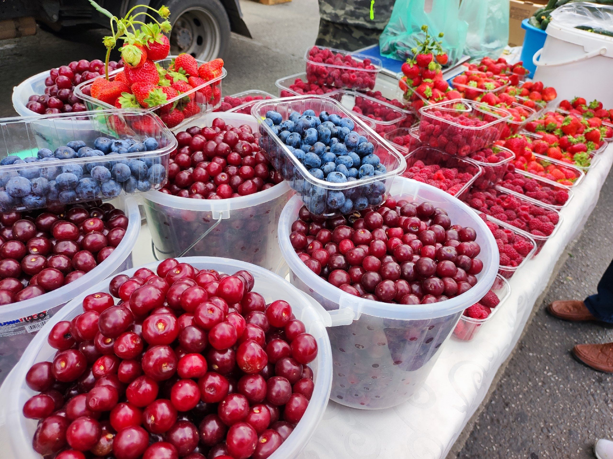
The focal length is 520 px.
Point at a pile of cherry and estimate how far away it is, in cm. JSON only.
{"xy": [390, 252], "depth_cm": 54.6}
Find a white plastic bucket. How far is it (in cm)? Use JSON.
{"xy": [388, 328], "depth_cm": 48.2}
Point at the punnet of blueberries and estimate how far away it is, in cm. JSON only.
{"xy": [326, 161], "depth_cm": 57.7}
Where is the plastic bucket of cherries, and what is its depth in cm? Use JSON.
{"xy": [390, 285], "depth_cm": 49.0}
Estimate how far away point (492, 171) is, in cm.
85.4
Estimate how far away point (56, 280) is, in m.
0.477
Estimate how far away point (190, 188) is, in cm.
60.9
